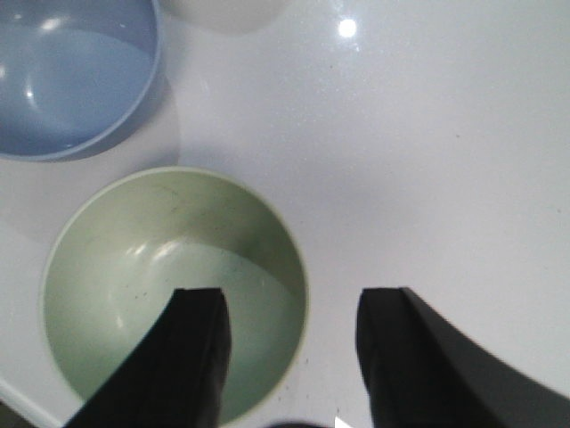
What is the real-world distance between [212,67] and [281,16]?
2.32 inches

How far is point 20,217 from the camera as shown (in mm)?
287

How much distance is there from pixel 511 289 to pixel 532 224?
0.139 feet

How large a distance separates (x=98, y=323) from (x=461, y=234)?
0.720 feet

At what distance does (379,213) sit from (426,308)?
18.2 cm

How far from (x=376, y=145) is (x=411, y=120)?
1.12 inches

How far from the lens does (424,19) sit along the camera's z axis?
0.973 ft

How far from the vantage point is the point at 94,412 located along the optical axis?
0.073m

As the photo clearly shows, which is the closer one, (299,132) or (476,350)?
(476,350)

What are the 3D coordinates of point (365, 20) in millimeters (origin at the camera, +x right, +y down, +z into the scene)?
(56, -123, 298)

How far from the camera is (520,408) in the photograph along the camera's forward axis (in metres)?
0.066

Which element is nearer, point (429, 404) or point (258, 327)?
point (429, 404)

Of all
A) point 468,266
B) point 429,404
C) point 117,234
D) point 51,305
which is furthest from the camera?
point 468,266

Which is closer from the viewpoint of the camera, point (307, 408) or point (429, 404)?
point (429, 404)

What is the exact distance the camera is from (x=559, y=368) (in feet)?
0.852

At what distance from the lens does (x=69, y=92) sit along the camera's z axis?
0.297 m

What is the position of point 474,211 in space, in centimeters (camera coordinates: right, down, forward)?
(12.0, 0.5, 27.5)

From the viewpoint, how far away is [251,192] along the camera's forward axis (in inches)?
8.49

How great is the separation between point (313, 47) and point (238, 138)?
8.0 centimetres

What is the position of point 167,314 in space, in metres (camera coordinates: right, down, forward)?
(-0.026, 0.025, 0.100)

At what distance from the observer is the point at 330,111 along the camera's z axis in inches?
11.40

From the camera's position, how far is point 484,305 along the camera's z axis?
267 mm

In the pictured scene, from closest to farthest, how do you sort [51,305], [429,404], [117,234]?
[429,404]
[51,305]
[117,234]
